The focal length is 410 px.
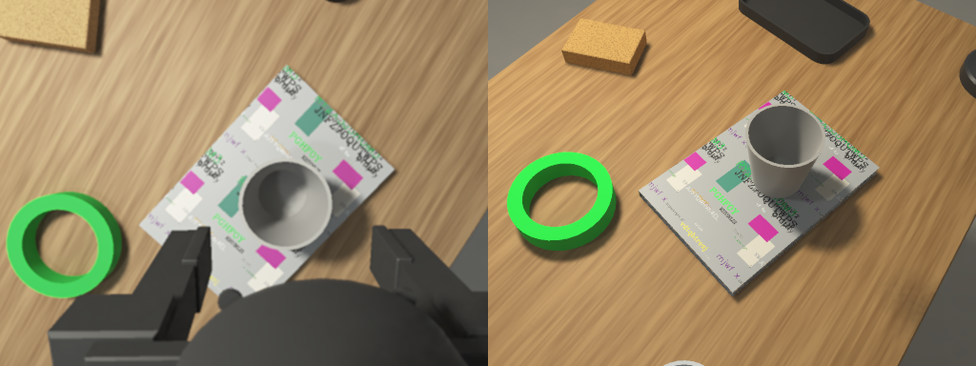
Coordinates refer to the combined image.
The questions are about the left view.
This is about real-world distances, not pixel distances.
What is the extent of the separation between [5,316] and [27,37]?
29.1 centimetres

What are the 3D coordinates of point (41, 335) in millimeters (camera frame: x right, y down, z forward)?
(-218, 165, 456)

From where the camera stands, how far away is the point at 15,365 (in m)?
0.46

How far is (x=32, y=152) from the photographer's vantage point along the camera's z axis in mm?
437

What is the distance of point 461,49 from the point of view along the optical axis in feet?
1.31

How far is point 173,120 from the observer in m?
0.42

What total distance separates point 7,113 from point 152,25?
17.3 centimetres

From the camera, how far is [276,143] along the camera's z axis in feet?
1.34

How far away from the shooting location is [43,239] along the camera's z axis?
44.6 centimetres

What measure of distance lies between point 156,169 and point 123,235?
0.260ft

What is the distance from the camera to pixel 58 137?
434 mm

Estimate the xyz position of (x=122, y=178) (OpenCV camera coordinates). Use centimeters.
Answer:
(-12.6, -0.4, 43.4)

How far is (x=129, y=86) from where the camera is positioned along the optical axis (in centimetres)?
42.4

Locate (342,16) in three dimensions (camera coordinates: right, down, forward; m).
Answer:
(0.099, -0.167, 0.404)

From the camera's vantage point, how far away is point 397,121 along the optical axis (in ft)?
1.35
